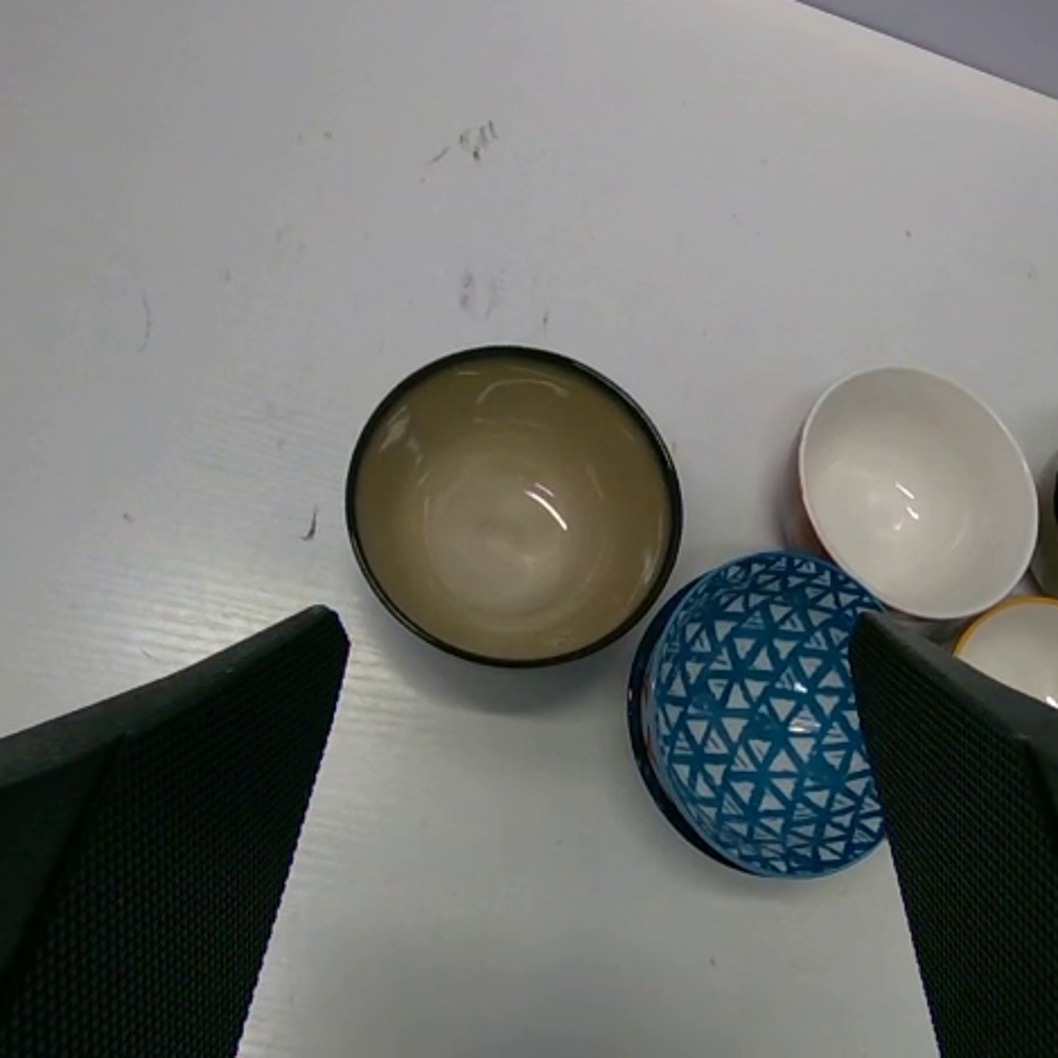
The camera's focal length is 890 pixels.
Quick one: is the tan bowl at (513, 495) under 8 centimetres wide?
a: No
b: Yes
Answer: a
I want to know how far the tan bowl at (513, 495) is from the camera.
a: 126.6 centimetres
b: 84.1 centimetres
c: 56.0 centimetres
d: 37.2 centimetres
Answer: d
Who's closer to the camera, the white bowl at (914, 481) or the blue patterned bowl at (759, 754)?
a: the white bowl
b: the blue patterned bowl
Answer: b
